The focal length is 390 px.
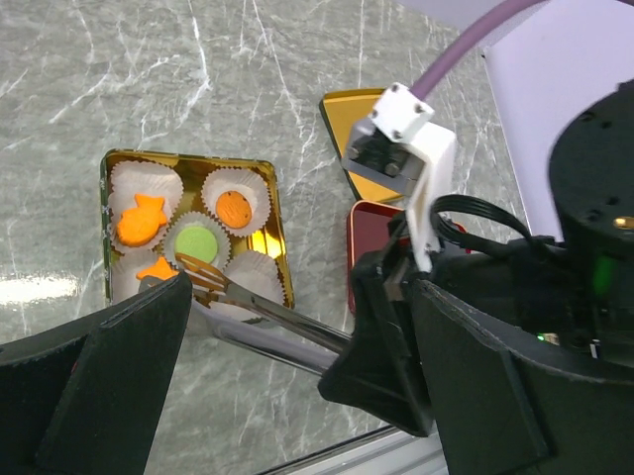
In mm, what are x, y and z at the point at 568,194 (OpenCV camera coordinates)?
(69, -12, 104)

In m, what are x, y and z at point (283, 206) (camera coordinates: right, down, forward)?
(-0.040, -0.042, 0.484)

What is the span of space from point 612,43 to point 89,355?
0.93m

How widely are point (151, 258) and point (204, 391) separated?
5.54 inches

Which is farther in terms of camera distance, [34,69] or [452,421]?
[34,69]

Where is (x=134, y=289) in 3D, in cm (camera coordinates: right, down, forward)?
(-17.2, 4.7, 36.6)

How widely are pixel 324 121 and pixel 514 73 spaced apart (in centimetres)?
56.2

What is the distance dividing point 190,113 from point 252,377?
1.006ft

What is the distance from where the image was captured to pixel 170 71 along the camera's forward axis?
0.45 meters

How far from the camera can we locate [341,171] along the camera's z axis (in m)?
0.55

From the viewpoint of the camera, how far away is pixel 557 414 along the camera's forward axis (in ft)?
0.20

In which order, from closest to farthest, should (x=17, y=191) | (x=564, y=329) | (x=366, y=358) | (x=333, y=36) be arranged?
(x=564, y=329) < (x=366, y=358) < (x=17, y=191) < (x=333, y=36)

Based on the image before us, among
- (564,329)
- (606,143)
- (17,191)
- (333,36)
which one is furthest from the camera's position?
(333,36)

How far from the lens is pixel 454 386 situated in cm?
10.5

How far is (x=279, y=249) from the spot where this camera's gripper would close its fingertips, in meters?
0.28

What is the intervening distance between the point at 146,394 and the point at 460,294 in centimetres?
13.6

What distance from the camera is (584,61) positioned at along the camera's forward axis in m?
0.73

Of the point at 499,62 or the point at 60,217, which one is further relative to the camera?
the point at 499,62

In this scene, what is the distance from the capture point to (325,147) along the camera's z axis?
1.784ft

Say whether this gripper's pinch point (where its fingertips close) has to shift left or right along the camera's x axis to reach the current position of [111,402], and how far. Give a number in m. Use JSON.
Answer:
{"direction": "left", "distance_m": 0.043}

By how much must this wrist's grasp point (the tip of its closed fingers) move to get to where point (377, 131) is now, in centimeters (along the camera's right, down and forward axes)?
(3.3, -6.5, 1.9)

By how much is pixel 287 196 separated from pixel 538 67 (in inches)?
26.46

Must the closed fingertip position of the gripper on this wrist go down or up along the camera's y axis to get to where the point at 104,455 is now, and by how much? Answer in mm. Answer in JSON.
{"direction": "down", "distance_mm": 33}

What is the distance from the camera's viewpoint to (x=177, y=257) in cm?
37.2

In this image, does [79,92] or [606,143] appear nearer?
[606,143]

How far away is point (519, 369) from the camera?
0.07 metres

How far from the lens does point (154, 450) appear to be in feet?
1.14
